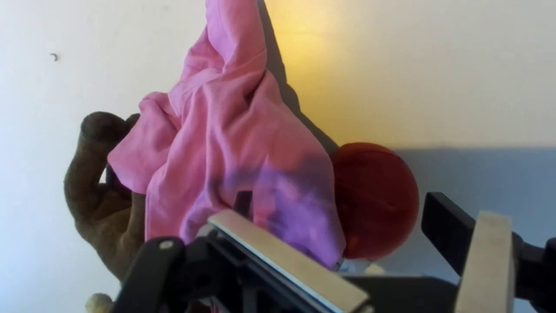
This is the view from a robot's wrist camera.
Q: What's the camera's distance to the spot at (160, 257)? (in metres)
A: Roughly 0.094 metres.
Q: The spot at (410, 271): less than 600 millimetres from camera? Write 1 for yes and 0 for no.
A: 1
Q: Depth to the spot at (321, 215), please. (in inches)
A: 7.2 inches, roughly.
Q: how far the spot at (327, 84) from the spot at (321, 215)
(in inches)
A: 4.1 inches or so.
